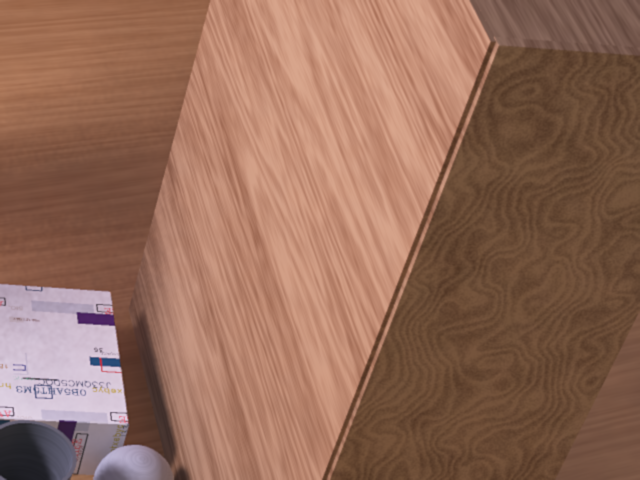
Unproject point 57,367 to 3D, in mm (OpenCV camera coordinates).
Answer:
(-219, 106, 1541)

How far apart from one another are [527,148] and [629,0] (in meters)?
0.11

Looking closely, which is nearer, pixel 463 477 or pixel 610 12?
pixel 610 12

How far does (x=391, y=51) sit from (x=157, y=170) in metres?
0.77

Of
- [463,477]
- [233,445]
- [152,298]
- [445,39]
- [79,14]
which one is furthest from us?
[79,14]

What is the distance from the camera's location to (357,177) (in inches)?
46.68

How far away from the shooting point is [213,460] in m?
1.46

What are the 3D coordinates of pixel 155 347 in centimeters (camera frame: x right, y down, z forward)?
(-14.4, 9.4, 162.2)

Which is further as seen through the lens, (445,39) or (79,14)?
(79,14)

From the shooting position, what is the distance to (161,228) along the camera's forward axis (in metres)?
1.62

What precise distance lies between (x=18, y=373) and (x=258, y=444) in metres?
0.27

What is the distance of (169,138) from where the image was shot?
1927mm

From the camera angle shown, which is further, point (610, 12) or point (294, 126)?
point (294, 126)

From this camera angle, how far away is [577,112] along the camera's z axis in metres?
1.05

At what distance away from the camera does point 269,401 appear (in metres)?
1.33

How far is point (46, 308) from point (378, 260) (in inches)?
20.52

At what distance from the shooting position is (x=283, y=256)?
1.31m

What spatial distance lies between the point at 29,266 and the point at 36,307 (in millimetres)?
140

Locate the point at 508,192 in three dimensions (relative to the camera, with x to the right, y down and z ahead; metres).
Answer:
(0.111, -0.028, 1.085)

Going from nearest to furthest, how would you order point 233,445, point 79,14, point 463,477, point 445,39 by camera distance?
point 445,39 < point 463,477 < point 233,445 < point 79,14

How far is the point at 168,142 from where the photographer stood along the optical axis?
1922mm

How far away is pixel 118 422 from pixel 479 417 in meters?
0.40

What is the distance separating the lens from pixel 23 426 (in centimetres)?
143.3
